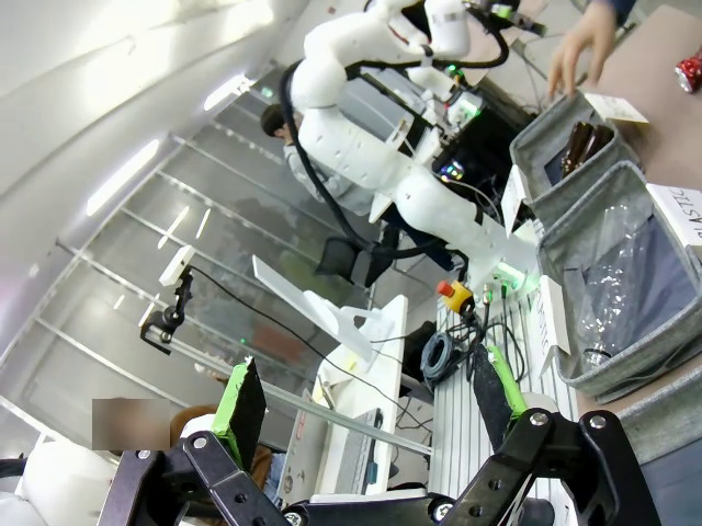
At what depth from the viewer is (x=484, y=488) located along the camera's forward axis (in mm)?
73

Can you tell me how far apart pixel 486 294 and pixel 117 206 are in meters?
2.529

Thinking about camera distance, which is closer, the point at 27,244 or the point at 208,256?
the point at 27,244

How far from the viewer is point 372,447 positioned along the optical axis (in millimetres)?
806

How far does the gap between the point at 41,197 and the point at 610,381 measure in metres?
2.429

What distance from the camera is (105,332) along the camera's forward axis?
2.064 m

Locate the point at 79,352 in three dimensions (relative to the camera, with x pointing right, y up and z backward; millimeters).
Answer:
(-1535, -447, -1931)

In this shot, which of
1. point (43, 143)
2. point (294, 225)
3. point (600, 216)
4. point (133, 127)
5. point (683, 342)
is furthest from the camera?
point (294, 225)

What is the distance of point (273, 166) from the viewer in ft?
11.008

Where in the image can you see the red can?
(690, 75)

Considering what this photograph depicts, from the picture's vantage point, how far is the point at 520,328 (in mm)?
731

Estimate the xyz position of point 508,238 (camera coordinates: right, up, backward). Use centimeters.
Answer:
(32.5, 7.3, -75.0)

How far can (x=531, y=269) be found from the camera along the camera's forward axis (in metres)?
0.756

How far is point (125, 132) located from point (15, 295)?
1249mm

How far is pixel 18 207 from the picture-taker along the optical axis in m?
1.548

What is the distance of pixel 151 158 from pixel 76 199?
818mm

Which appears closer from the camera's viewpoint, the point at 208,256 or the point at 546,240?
the point at 546,240

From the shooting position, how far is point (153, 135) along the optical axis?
255.8 cm
